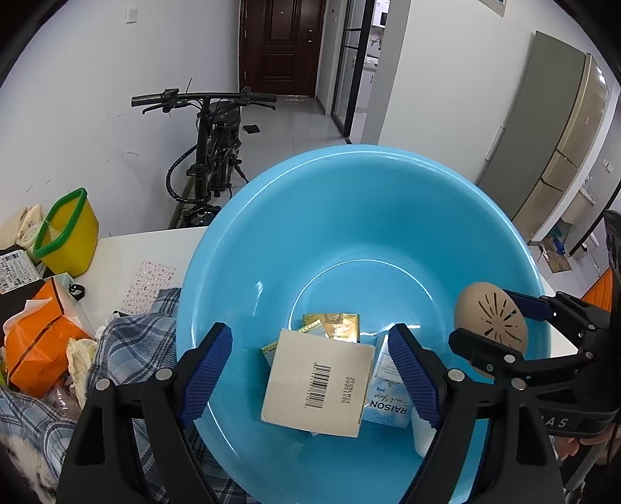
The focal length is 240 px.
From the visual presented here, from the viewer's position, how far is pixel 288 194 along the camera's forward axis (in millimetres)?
176

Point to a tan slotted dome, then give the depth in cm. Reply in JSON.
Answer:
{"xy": [490, 314], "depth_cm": 13.9}

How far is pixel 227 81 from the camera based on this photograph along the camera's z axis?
2186 mm

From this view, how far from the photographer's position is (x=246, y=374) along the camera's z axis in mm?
144

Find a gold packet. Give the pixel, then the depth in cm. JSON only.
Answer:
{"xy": [335, 325], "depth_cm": 21.7}

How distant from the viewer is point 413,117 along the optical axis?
44.89 inches

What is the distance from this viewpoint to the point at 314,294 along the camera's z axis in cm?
24.6

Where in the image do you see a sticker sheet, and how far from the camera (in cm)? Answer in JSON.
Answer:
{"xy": [149, 287], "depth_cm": 26.6}

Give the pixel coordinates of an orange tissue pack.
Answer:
[38, 340]

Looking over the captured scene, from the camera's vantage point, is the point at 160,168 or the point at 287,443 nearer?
the point at 287,443

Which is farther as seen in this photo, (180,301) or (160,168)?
(160,168)

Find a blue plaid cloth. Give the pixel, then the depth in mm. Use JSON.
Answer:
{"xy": [132, 340], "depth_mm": 146}

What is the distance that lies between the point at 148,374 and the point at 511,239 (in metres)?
0.332

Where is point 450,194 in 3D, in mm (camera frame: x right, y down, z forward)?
(139, -67, 200)

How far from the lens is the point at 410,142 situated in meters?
1.290

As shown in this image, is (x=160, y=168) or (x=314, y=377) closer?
(x=314, y=377)

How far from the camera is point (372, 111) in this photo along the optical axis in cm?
129.3

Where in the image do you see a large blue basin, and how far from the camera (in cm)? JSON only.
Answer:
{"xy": [349, 217], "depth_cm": 23.3}

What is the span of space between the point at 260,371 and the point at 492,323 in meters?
0.180

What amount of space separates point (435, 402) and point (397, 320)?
19.0cm

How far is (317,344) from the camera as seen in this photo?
0.429 feet

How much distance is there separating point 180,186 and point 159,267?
136.2cm

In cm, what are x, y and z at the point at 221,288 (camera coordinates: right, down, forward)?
(-5.4, 1.6, 13.6)
